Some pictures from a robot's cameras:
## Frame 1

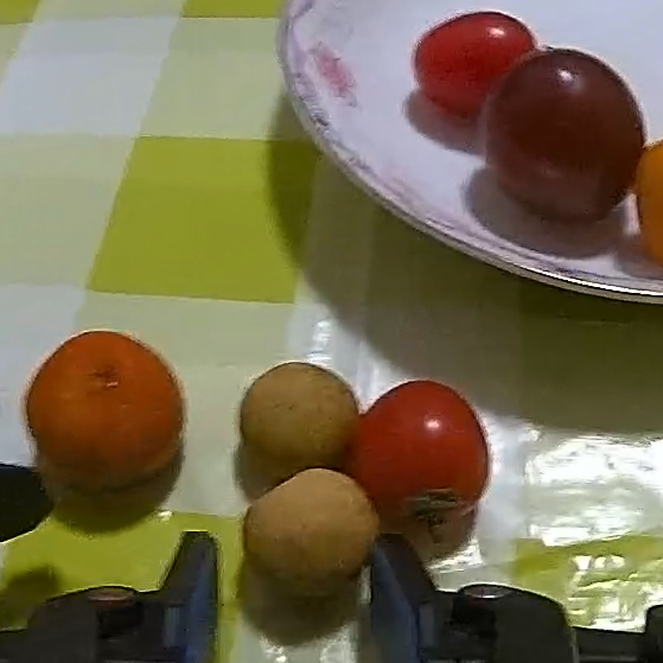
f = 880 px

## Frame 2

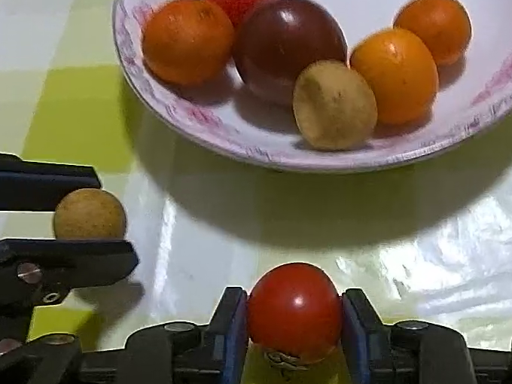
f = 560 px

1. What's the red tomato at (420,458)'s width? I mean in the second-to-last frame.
roughly 3 cm
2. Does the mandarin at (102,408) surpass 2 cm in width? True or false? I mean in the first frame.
true
